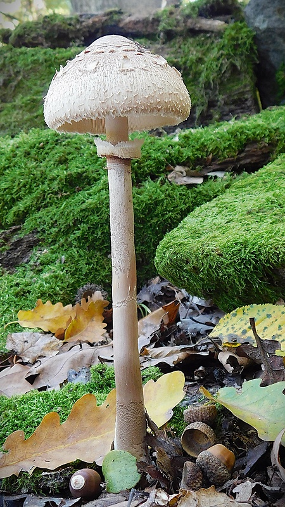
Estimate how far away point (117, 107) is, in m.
0.589
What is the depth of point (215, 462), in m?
0.564
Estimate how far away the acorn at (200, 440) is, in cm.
58.7
